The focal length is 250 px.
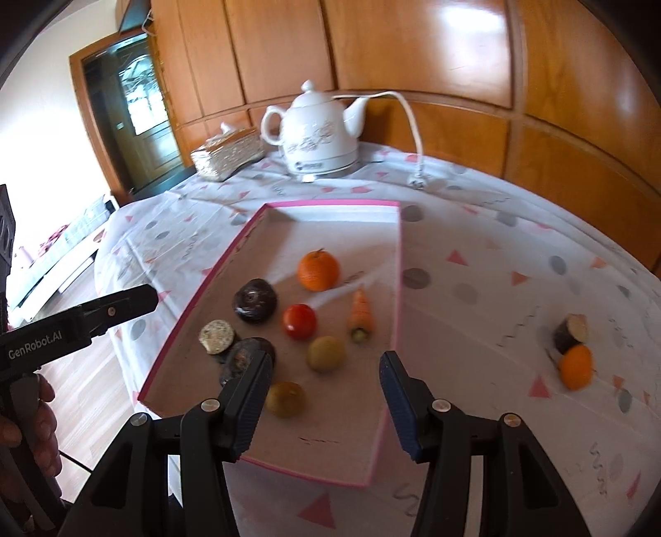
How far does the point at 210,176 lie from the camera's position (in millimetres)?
566

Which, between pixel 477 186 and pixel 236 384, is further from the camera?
pixel 477 186

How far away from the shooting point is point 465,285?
0.23 m

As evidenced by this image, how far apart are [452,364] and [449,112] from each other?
16.67 inches

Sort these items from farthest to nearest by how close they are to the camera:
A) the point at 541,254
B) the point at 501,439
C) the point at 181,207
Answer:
the point at 181,207
the point at 541,254
the point at 501,439

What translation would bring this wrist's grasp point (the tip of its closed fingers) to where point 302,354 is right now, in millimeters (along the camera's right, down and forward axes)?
(-19, 17, 73)

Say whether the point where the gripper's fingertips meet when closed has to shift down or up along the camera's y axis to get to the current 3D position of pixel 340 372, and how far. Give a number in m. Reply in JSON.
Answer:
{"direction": "down", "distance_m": 0.027}

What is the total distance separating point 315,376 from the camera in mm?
187

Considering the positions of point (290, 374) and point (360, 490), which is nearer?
point (360, 490)

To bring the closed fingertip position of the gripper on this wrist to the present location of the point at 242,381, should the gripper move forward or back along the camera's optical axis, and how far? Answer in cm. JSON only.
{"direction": "back", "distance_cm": 3.9}

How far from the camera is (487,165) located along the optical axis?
1.149ft

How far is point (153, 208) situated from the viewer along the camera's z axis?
54.9 cm

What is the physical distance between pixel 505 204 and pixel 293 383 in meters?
0.40

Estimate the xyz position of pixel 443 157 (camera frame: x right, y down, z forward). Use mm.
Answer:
(230, -252, 403)

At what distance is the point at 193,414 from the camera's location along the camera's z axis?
0.220 ft

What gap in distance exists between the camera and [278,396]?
15.5 centimetres

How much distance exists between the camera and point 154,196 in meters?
0.65

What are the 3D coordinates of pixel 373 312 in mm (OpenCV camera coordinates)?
(43, 21, 221)

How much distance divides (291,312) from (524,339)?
8.60 inches

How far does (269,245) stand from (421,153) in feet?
0.86

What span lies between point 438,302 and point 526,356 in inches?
4.10

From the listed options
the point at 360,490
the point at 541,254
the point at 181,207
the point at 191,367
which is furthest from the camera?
the point at 181,207

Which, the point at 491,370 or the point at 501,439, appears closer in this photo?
the point at 501,439

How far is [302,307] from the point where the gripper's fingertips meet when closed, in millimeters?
81

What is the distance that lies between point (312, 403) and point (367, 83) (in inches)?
21.97

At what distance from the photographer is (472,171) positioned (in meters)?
0.36

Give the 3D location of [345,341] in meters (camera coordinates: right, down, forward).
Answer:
(0.017, 0.043, 0.205)
